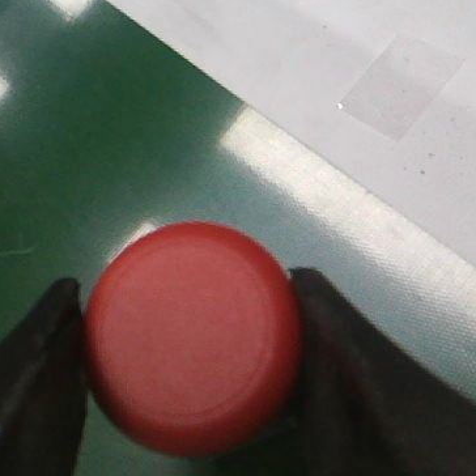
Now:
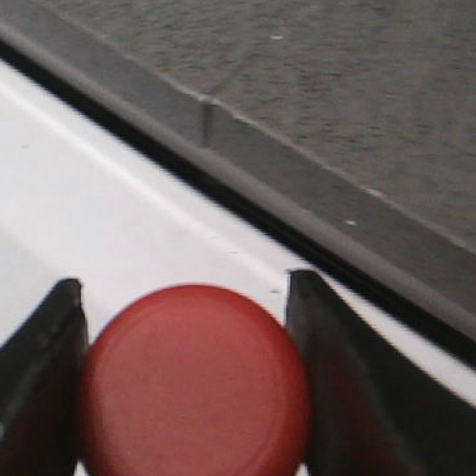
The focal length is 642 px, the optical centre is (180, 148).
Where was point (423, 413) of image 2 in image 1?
on the gripper
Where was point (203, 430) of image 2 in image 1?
moved
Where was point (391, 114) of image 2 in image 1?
out of view
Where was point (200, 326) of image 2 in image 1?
moved
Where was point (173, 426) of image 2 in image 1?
moved
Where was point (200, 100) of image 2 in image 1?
out of view
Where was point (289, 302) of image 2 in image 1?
on the gripper
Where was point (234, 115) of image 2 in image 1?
out of view
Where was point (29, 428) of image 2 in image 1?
on the gripper
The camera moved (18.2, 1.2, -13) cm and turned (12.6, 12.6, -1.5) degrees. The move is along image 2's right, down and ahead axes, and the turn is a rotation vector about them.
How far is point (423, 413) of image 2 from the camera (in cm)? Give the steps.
In image 1: it moves with the camera, so can't triangulate
Depth ≈ 7.0 cm
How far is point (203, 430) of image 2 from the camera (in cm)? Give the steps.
In image 1: it moved, so can't triangulate
Depth ≈ 9.5 cm
